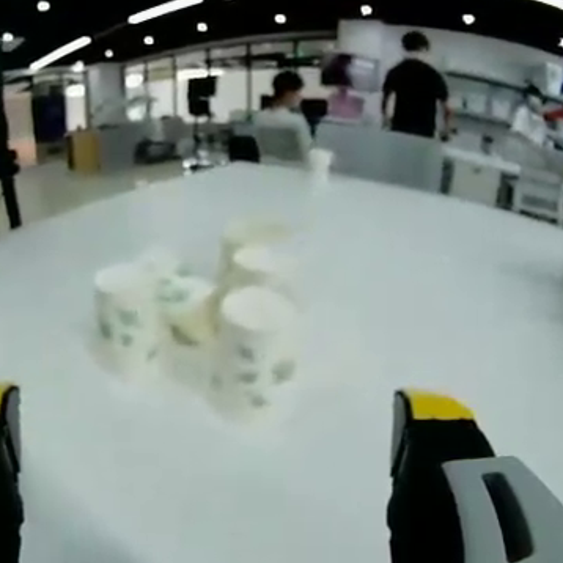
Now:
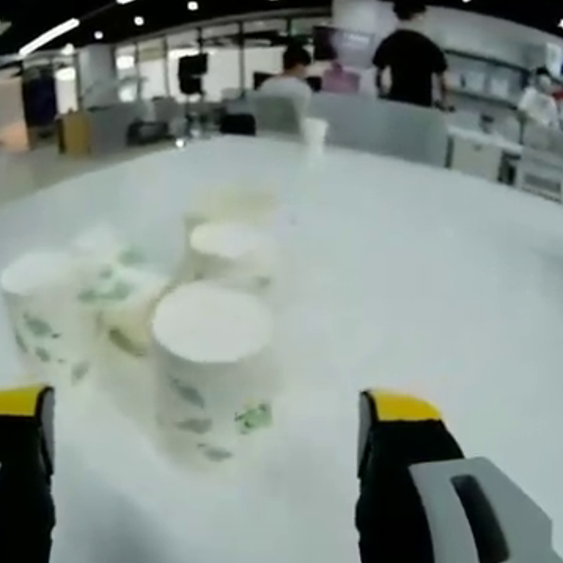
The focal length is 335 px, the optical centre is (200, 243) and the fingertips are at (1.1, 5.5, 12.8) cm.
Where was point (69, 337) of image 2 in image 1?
[147, 328]
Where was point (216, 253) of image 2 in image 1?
[258, 269]
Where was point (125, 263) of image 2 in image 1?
[180, 274]
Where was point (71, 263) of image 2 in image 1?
[145, 272]
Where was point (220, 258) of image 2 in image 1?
[261, 272]
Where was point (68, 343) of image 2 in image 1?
[145, 332]
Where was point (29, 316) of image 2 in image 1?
[120, 310]
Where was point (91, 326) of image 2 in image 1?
[159, 321]
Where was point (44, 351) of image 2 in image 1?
[129, 337]
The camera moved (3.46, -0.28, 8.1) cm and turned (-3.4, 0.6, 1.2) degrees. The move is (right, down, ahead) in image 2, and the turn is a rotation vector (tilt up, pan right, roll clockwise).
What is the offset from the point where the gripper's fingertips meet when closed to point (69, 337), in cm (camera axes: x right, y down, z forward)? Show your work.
Same point in image 1: (147, 328)
Lens distortion: too large to triangulate
Depth by eye ≈ 18.0 cm
Right of the camera ≈ -7.6 cm
Down from the camera ≈ 5.5 cm
Offset = (right, down, depth) - fingertips = (-7.6, 5.5, 18.0) - (1.1, 5.5, 12.8) = (-8.7, 0.0, 5.2) cm
Between the fingers? no
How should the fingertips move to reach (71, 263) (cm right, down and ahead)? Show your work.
Same point in image 1: (145, 272)
Lens distortion: too large to triangulate
Depth by eye ≈ 19.1 cm
Right of the camera ≈ -7.8 cm
Down from the camera ≈ 1.2 cm
Offset = (right, down, depth) - fingertips = (-7.8, 1.2, 19.1) - (1.1, 5.5, 12.8) = (-8.9, -4.3, 6.3) cm
Between the fingers? no
